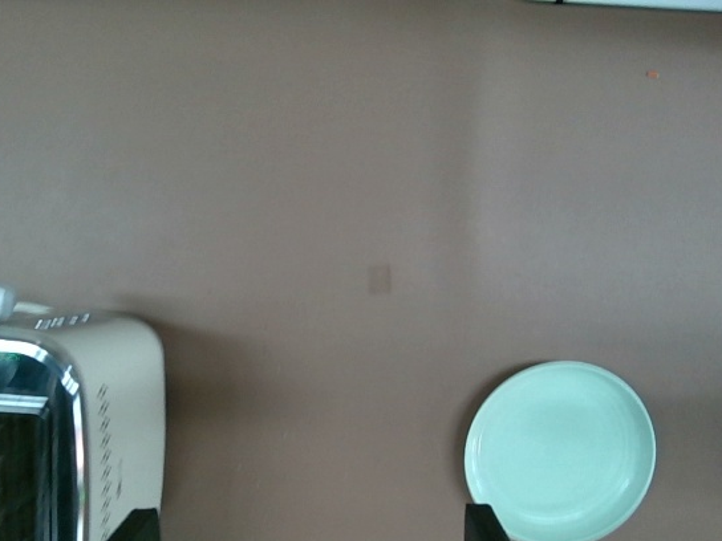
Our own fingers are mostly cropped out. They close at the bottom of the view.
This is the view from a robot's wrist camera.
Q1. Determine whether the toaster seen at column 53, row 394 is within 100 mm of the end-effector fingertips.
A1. No

